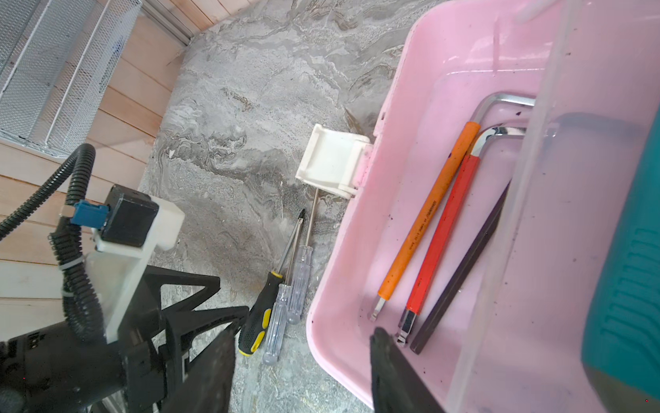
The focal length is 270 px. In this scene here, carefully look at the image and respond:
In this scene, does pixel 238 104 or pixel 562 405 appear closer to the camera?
pixel 562 405

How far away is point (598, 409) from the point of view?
179 millimetres

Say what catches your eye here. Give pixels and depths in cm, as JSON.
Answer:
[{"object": "dark bar", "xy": [466, 267], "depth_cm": 21.7}, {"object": "orange-sleeved hex key", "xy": [426, 219], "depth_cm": 23.7}]

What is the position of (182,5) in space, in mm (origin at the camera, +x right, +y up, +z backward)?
(-352, 451, -576)

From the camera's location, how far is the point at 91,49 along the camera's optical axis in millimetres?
435

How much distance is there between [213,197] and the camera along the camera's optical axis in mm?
404

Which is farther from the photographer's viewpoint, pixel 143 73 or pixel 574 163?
pixel 143 73

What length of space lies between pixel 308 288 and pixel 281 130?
0.670 ft

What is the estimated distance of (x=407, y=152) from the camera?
25.8cm

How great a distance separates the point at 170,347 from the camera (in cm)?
17.9

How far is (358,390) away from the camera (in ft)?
0.559

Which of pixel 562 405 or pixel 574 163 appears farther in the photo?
pixel 574 163

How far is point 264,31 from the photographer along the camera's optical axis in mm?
459

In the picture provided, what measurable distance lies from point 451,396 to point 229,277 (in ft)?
0.931

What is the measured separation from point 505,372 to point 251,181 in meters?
0.319

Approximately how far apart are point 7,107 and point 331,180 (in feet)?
1.943

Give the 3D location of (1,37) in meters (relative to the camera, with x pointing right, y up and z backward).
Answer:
(-0.558, 0.271, -0.372)

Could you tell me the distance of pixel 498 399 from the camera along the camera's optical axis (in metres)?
0.197
